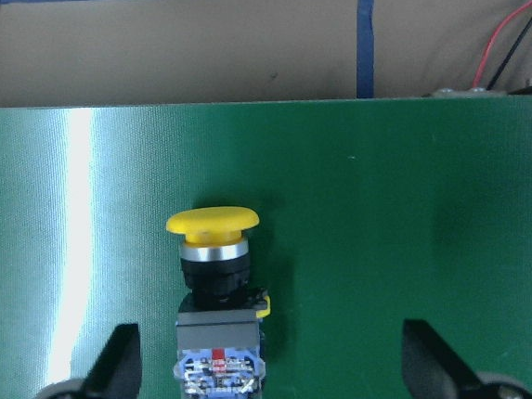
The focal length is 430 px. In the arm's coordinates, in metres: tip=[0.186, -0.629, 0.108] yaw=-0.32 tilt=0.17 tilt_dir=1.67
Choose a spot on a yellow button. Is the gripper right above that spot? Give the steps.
Yellow button: pixel (209, 226)
Going straight down, the gripper lands at: (268, 310)
Gap right in the picture ≈ -0.024 m
Gap up in the picture ≈ 0.037 m
Picture right, in the arm's axes = (cos(yaw), sin(yaw)) = (cos(-0.32), sin(-0.32)) = (0.949, -0.315)
Picture up, in the arm's axes = (-sin(yaw), cos(yaw)) = (0.315, 0.949)
Move = gap right · picture right + gap up · picture up = -0.024 · (0.949, -0.315) + 0.037 · (0.315, 0.949) = (-0.011, 0.043) m
Goal = tip + move = (0.186, -0.629) + (-0.011, 0.043) = (0.175, -0.586) m
Distance to move = √((-0.011)² + 0.043²) = 0.044 m
Lined up (within 0.02 m)? 0.044 ≥ 0.02, so no
